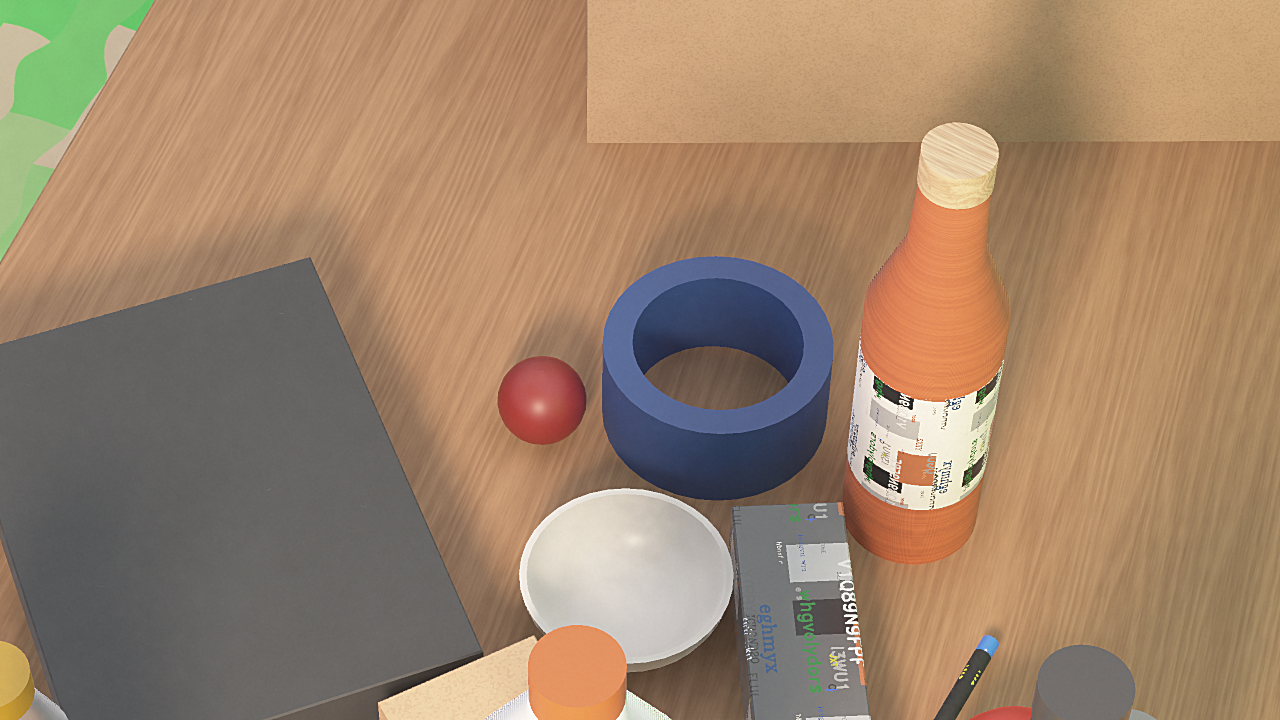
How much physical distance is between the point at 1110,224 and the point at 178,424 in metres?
0.459

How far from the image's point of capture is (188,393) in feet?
4.337

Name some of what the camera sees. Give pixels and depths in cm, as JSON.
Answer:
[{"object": "bottle", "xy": [929, 363], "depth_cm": 121.9}, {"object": "ball", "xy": [542, 400], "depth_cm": 133.5}]

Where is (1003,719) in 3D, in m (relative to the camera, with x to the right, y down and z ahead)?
(0.145, 0.143, 1.209)

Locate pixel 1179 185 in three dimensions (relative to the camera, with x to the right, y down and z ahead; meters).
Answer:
(0.262, -0.085, 1.472)

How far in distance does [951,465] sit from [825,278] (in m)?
0.182

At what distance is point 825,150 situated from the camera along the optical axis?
1483 mm

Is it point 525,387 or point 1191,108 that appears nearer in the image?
point 525,387

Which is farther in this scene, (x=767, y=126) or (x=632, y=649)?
(x=767, y=126)

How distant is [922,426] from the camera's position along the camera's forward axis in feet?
4.104

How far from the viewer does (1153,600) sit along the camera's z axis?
51.79 inches

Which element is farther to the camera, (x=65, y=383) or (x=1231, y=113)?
(x=1231, y=113)

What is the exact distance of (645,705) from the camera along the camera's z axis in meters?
0.963

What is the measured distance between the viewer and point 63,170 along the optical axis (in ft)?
4.811

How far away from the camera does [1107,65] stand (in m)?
1.449

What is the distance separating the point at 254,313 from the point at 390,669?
0.202 meters

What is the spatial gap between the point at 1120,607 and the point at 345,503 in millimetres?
337

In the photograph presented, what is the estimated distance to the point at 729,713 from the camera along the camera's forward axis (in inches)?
50.20
